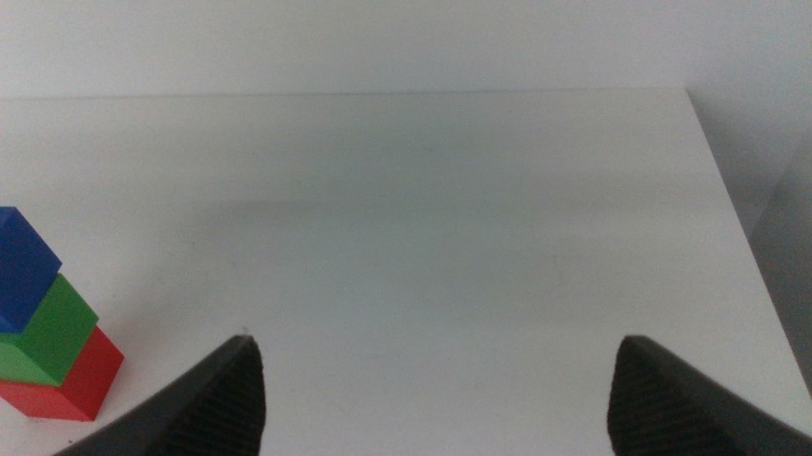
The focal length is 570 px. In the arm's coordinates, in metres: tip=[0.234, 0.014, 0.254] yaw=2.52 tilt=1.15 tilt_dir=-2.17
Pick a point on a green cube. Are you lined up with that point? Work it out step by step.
Green cube: pixel (41, 350)
Spot straight below the gripper: below the picture
Error right in the picture ~ -0.228 m
Error up in the picture ~ 0.126 m
Picture right, in the arm's axes = (cos(yaw), sin(yaw)) = (cos(2.52), sin(2.52)) = (-0.813, 0.582)
Picture up, in the arm's axes = (-sin(yaw), cos(yaw)) = (-0.582, -0.813)
Move = error right * picture right + error up * picture up = -0.228 * (-0.813, 0.582) + 0.126 * (-0.582, -0.813) = (0.112, -0.235) m
New position = tip + move = (0.234, 0.014) + (0.112, -0.235) = (0.346, -0.221) m
Distance to move = sqrt(0.112**2 + (-0.235)**2) = 0.260 m
Lined up (within 0.02 m)? 0.260 >= 0.02, so no
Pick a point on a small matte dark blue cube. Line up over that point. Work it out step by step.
Small matte dark blue cube: pixel (29, 261)
Spot straight below the gripper: below the picture
Error right in the picture ~ -0.226 m
Error up in the picture ~ 0.156 m
Picture right, in the arm's axes = (cos(yaw), sin(yaw)) = (cos(2.52), sin(2.52)) = (-0.813, 0.582)
Picture up, in the arm's axes = (-sin(yaw), cos(yaw)) = (-0.582, -0.813)
Move = error right * picture right + error up * picture up = -0.226 * (-0.813, 0.582) + 0.156 * (-0.582, -0.813) = (0.093, -0.258) m
New position = tip + move = (0.234, 0.014) + (0.093, -0.258) = (0.327, -0.244) m
Distance to move = sqrt(0.093**2 + (-0.258)**2) = 0.274 m
Already lined up (within 0.02 m)? 0.274 >= 0.02, so no
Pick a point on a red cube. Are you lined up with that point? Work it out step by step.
Red cube: pixel (69, 400)
Spot straight below the gripper: below the picture
Error right in the picture ~ -0.231 m
Error up in the picture ~ 0.120 m
Picture right, in the arm's axes = (cos(yaw), sin(yaw)) = (cos(2.52), sin(2.52)) = (-0.813, 0.582)
Picture up, in the arm's axes = (-sin(yaw), cos(yaw)) = (-0.582, -0.813)
Move = error right * picture right + error up * picture up = -0.231 * (-0.813, 0.582) + 0.120 * (-0.582, -0.813) = (0.118, -0.232) m
New position = tip + move = (0.234, 0.014) + (0.118, -0.232) = (0.352, -0.218) m
Distance to move = sqrt(0.118**2 + (-0.232)**2) = 0.260 m
Lined up (within 0.02 m)? 0.260 >= 0.02, so no
